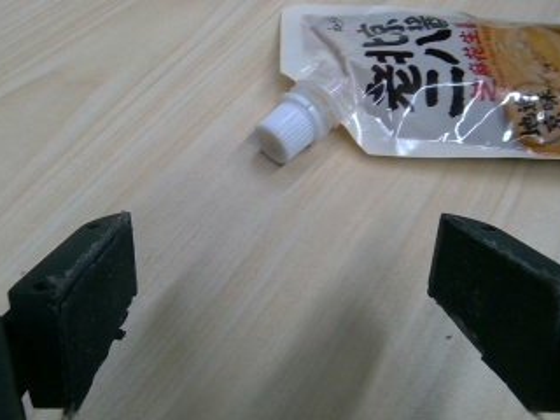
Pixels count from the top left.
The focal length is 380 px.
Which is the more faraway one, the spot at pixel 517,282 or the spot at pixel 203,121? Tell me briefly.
My answer is the spot at pixel 203,121.
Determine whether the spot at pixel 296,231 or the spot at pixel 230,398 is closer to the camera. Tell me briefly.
The spot at pixel 230,398 is nearer.
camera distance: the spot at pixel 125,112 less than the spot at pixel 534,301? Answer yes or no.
no
